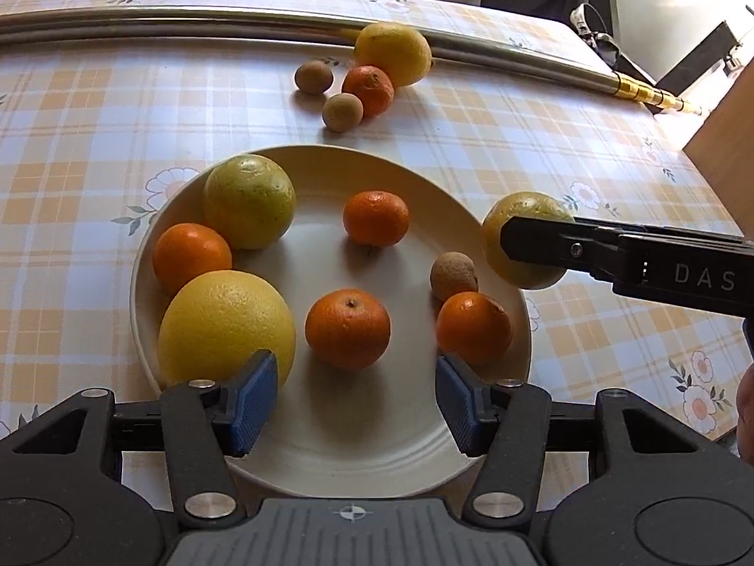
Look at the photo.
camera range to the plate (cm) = 19.4
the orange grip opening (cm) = 3.8
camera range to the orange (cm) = 20.1
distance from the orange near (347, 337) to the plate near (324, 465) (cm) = 5.7
